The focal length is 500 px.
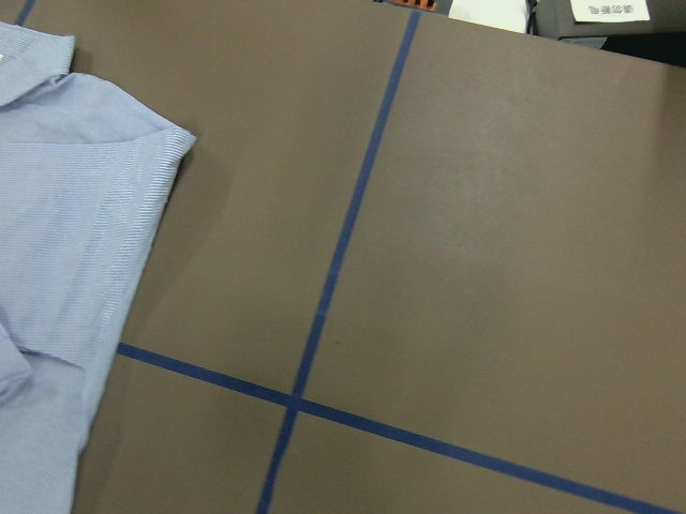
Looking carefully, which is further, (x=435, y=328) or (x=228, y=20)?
(x=228, y=20)

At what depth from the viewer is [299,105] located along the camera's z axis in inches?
19.00

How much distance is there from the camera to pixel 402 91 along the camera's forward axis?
482 mm

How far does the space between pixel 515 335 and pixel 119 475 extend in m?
0.35

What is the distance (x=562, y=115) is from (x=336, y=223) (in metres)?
0.24

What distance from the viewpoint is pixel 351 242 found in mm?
445

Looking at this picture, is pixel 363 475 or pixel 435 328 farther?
pixel 435 328

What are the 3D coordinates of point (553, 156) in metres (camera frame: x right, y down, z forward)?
(0.193, -0.091, 0.457)

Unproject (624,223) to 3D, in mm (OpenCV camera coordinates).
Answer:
(248, -29, 438)

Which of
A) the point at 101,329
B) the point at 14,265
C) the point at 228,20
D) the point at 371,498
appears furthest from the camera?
the point at 228,20

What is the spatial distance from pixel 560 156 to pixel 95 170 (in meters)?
0.43

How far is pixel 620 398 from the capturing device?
401mm

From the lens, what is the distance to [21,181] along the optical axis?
0.47 m

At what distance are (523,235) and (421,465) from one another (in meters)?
0.21

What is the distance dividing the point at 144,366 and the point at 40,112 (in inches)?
11.06

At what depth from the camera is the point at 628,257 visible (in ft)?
1.41

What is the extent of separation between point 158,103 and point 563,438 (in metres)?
0.48

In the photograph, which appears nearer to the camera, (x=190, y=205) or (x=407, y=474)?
(x=407, y=474)

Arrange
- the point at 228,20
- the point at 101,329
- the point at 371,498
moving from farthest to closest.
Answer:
the point at 228,20
the point at 101,329
the point at 371,498

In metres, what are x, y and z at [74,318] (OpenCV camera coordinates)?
(-0.235, 0.055, 0.432)

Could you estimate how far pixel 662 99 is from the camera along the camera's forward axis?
1.533 ft

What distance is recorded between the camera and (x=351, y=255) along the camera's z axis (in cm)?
44.2

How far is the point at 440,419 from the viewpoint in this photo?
403 mm
